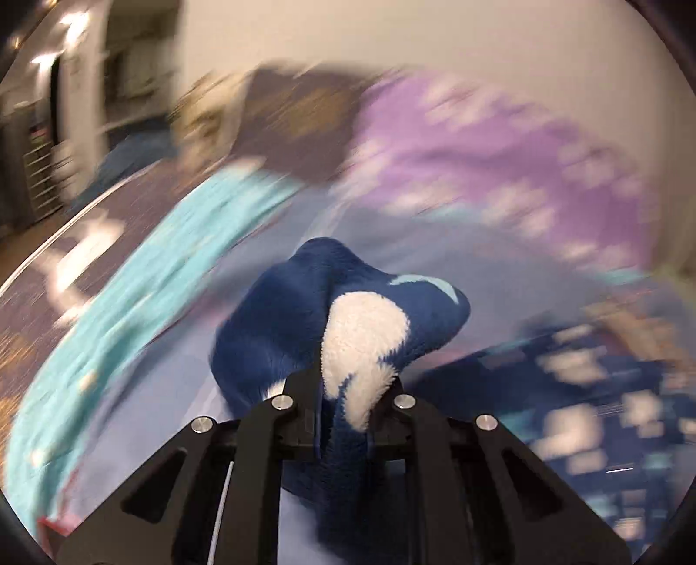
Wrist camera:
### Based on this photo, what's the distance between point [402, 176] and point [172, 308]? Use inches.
Around 29.5 inches.

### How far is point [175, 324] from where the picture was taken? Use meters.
Around 0.293 meters.

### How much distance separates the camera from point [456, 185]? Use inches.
About 31.0 inches.

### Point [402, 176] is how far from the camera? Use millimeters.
Its depth is about 801 millimeters.

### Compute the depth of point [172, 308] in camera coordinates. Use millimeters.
It's about 304 millimeters away.

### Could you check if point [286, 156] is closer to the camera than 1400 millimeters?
Yes.

